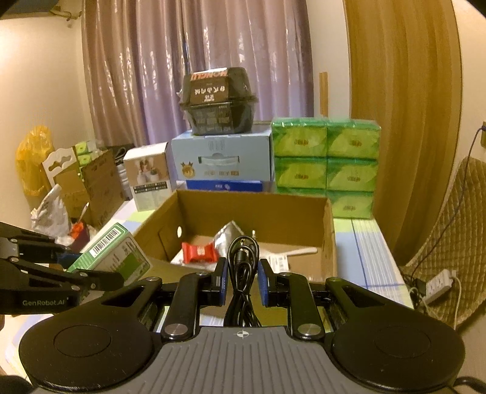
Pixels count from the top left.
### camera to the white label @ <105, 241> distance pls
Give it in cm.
It's roughly 18.7cm from the lens.

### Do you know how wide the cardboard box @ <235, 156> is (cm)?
Around 12.3cm, I'd say.

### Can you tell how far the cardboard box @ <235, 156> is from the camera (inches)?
Somewhere near 22.6in.

